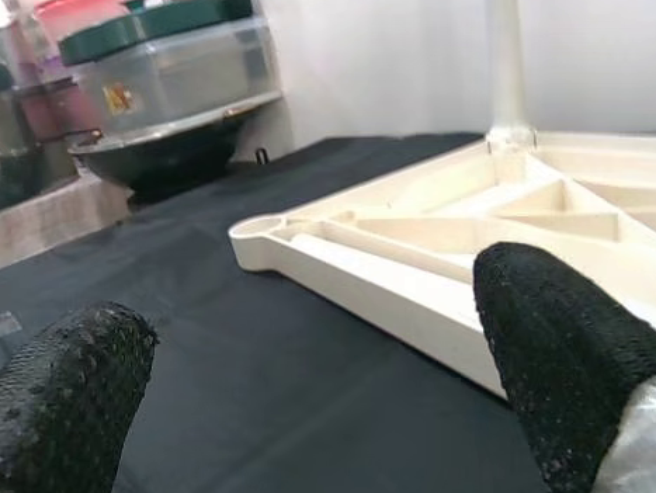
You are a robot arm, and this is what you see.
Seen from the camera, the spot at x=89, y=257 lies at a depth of 647mm.
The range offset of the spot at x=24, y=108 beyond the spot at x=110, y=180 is 155mm.
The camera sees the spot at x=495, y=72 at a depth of 617mm.
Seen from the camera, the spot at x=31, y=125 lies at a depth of 1191mm.
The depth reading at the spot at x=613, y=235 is 403mm.
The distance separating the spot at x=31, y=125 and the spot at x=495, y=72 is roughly 995mm.
